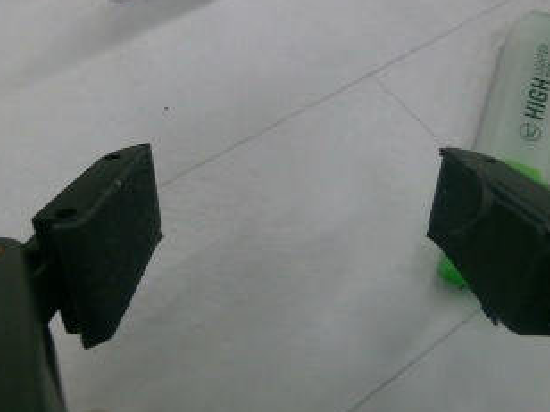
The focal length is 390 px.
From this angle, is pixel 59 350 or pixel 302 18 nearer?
pixel 59 350

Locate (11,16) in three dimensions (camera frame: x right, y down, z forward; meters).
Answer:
(-0.125, -0.090, 0.180)

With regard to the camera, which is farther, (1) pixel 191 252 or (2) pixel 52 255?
(1) pixel 191 252

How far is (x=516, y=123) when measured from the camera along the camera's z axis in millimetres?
134

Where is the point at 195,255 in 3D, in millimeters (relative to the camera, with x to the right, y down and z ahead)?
(-26, 17, 129)

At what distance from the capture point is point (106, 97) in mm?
159

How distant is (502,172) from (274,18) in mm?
130

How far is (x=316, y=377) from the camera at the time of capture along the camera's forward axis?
0.112 meters

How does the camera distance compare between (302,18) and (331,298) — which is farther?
(302,18)

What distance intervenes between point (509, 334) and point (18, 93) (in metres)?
0.202

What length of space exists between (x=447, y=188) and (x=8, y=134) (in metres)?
0.160

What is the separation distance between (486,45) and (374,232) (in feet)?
0.344

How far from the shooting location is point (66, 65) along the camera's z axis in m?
0.167

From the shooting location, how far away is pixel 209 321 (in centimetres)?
11.9

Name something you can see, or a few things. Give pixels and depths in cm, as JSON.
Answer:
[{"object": "highlighter", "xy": [527, 107], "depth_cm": 13.7}]

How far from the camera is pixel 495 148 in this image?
5.21 inches

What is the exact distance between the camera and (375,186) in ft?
0.456

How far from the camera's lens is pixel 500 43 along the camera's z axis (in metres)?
0.169
